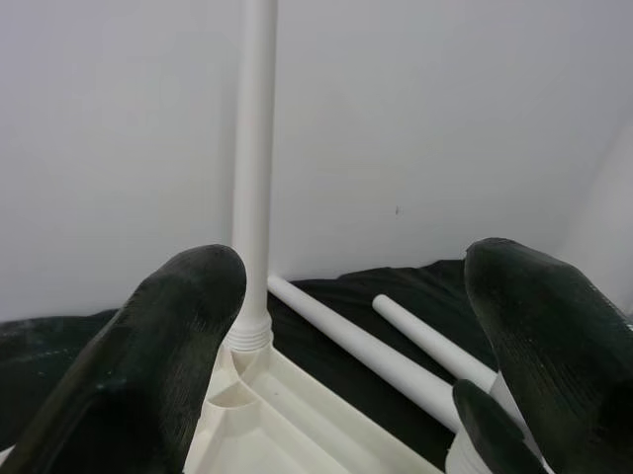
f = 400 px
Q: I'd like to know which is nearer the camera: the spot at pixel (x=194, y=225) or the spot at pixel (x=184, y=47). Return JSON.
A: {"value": "spot at pixel (x=184, y=47)"}
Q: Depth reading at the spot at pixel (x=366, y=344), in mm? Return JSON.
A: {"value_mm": 421}
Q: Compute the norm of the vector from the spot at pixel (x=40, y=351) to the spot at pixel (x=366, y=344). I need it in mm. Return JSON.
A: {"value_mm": 343}
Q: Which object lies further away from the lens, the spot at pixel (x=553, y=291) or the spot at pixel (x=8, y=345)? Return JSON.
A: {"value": "spot at pixel (x=8, y=345)"}
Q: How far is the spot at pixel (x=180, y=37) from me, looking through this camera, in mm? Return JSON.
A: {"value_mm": 389}
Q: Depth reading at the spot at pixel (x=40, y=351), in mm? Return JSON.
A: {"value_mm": 420}
